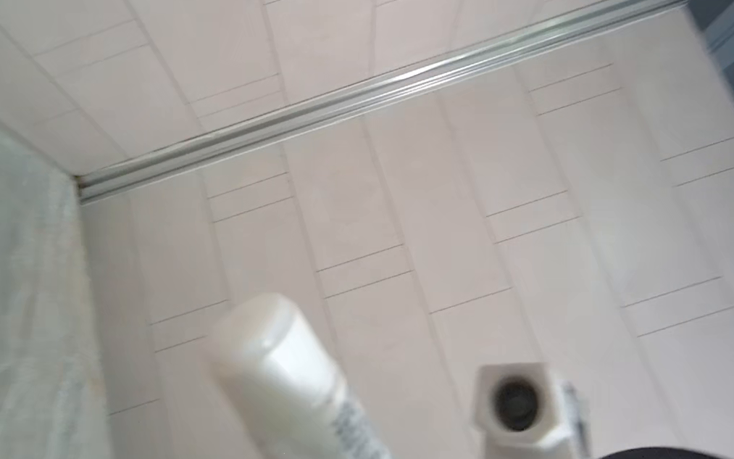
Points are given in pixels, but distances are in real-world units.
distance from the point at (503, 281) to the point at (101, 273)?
58.1 centimetres
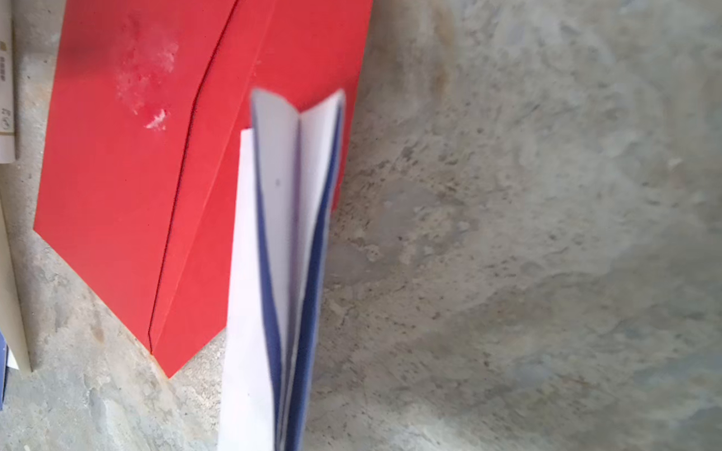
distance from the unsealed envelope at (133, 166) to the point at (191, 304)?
6.4 centimetres
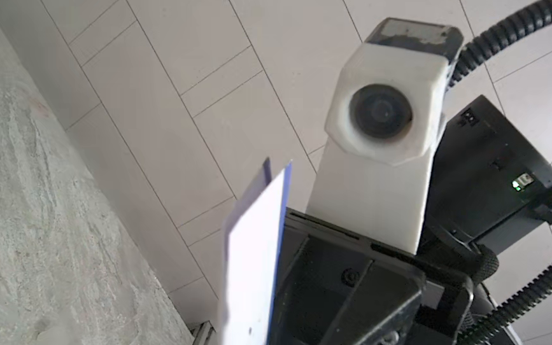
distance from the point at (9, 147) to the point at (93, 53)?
22.8 centimetres
